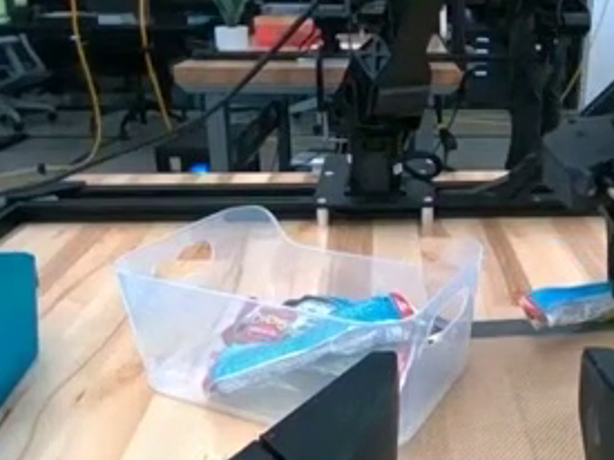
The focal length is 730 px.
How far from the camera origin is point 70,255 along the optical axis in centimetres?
69.6

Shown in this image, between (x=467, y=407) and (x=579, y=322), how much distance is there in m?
0.142

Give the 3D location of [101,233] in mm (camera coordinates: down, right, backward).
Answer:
(4, -197, -753)

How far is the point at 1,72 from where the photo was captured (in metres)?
4.246

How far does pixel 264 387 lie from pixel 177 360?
0.062 metres

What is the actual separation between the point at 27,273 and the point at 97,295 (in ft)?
0.376

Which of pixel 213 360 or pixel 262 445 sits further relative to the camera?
pixel 213 360

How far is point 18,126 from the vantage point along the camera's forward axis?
4431 mm

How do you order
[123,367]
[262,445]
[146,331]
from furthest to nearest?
1. [123,367]
2. [146,331]
3. [262,445]

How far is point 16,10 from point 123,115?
73.5cm

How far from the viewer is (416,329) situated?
368mm

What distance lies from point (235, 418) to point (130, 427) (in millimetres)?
59

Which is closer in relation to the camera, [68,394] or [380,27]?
[68,394]

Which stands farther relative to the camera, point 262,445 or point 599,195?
point 599,195

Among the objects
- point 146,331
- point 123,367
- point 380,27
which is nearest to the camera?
point 146,331

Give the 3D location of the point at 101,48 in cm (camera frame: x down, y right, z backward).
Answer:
(-93.1, -102.7, -397.3)

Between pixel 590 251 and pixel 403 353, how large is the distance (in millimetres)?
348

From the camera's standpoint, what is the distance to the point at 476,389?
1.434ft

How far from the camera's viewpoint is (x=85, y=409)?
1.468ft

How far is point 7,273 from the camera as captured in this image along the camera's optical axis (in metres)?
0.498

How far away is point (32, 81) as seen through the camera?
415.2 centimetres

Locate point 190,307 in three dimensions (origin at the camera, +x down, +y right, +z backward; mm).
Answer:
(43, -63, -420)

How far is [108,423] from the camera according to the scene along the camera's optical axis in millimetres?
432
